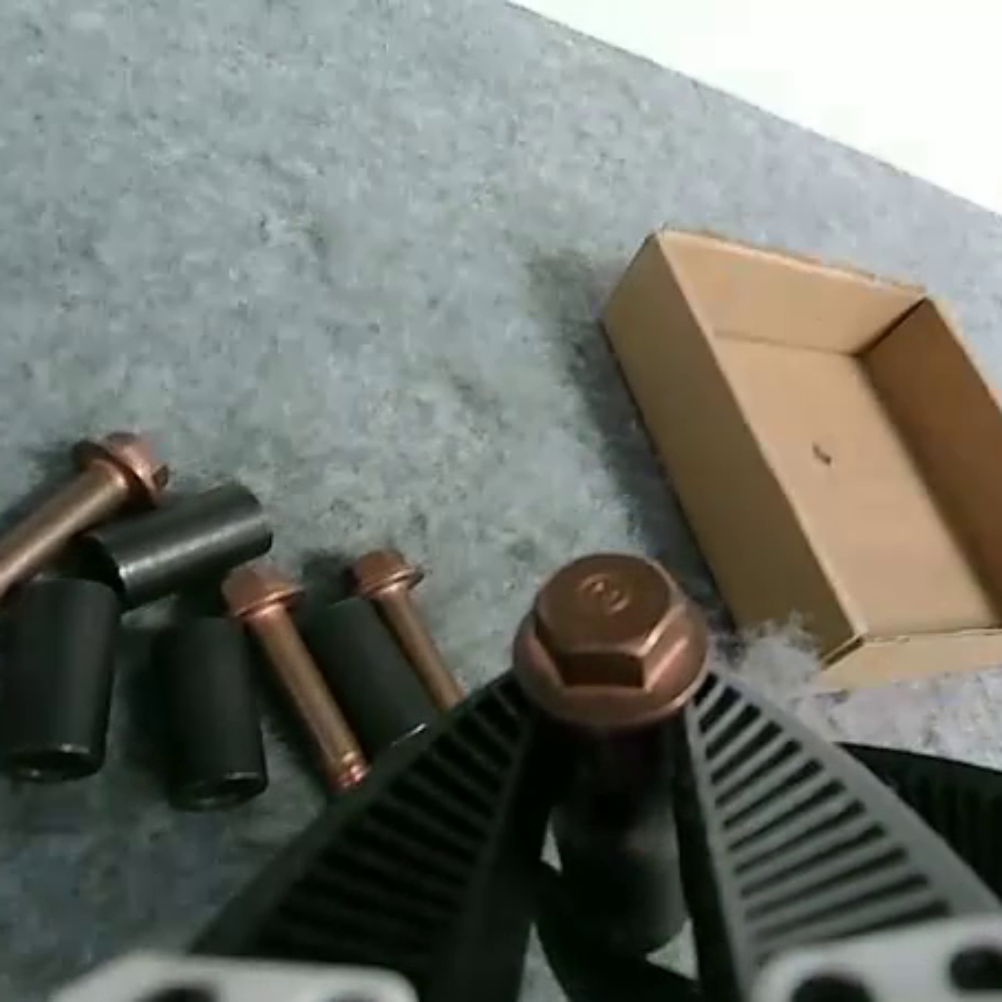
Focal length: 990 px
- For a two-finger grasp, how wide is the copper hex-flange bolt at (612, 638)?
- 2.0 cm
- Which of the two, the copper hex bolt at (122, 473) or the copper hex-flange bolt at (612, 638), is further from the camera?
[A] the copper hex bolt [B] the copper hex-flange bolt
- A
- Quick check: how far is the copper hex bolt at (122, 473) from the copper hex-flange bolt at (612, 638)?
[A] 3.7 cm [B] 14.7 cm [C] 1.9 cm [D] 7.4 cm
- B
